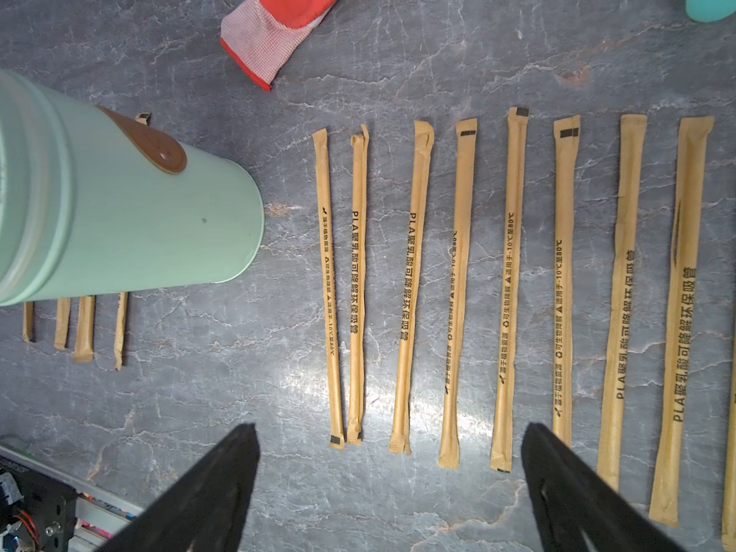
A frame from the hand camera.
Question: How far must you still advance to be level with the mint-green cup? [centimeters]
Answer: Approximately 6.8 centimeters

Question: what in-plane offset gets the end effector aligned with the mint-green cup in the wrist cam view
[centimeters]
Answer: Left 14.2 centimeters, then up 4.5 centimeters

